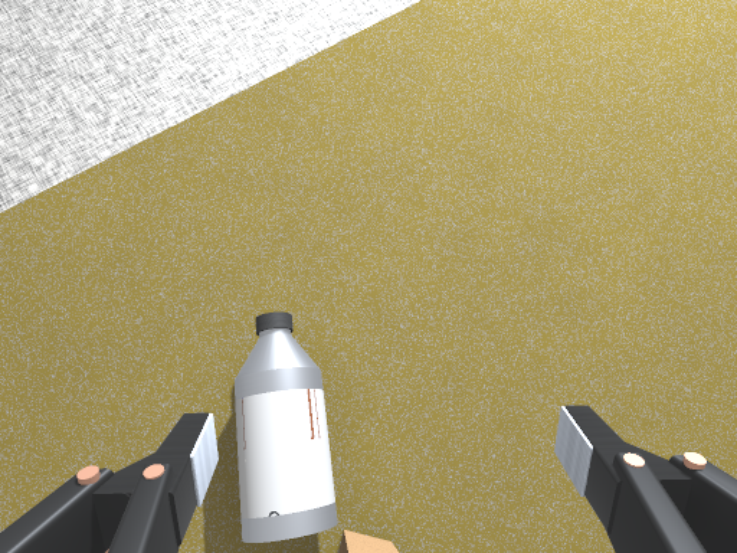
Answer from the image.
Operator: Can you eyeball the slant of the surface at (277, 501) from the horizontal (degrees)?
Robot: 8
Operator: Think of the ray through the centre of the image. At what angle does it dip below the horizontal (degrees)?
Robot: 69
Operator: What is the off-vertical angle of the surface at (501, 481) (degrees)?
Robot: 90
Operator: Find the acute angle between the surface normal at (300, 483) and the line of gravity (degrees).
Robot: 20
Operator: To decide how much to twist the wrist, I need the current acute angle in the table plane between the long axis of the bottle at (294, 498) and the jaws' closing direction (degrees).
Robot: 83
